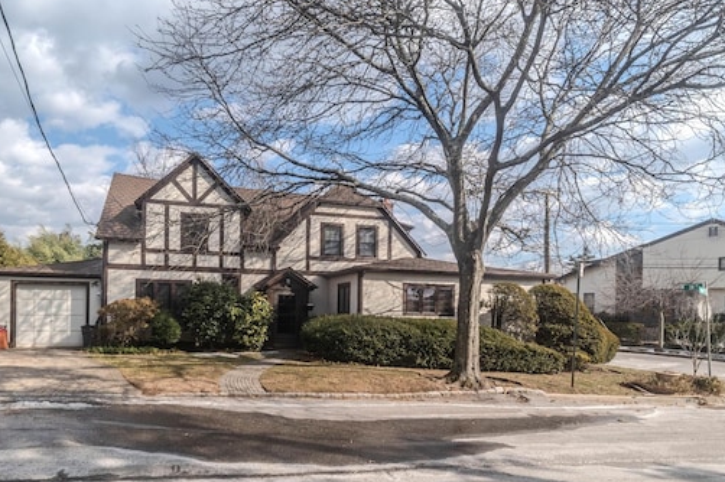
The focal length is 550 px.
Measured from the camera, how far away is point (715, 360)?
1031 inches

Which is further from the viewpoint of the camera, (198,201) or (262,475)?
(198,201)

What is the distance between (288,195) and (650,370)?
15257mm

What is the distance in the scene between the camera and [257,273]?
72.6 ft

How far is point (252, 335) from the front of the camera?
64.6 feet

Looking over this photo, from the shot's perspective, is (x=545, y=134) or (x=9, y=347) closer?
(x=545, y=134)

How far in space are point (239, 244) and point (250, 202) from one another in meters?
8.90

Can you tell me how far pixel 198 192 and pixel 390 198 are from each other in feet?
34.7

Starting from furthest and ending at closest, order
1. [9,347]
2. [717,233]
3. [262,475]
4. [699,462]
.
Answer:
[717,233], [9,347], [699,462], [262,475]

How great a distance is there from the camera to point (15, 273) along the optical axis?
64.1 feet

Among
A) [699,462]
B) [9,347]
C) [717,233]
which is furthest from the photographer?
[717,233]

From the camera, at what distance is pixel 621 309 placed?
3710cm

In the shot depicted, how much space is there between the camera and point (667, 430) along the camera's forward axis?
9.64m

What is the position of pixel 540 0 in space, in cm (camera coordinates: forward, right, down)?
(957, 303, -408)

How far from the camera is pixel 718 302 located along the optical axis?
40560 mm

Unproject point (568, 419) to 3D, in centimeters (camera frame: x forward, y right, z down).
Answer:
(1054, 397, 345)

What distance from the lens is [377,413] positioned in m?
10.3

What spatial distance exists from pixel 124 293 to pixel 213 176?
5449 mm

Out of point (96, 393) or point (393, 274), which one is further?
point (393, 274)

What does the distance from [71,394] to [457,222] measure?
30.2 ft

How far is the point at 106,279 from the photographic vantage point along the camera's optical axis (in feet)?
65.7

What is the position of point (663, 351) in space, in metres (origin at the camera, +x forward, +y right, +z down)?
(29.95, 16.46, 6.05)

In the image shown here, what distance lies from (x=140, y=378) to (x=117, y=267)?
874 cm
